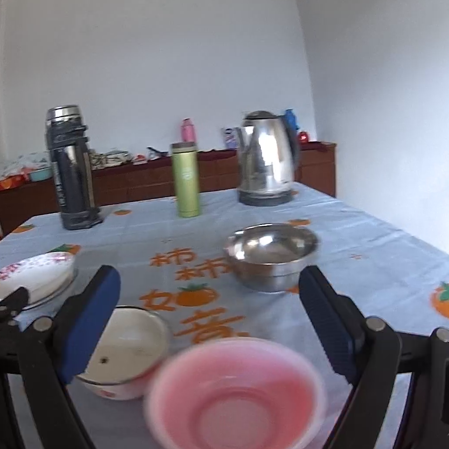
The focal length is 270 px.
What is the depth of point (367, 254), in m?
0.375
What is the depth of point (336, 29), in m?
1.893
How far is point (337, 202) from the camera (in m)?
0.642
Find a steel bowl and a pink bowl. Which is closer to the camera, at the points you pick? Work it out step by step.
Steel bowl: pixel (255, 254), depth ~ 36.7 cm
Pink bowl: pixel (240, 401), depth ~ 17.5 cm
Compare the depths: 17.5 < 36.7
Closer to the camera: pink bowl
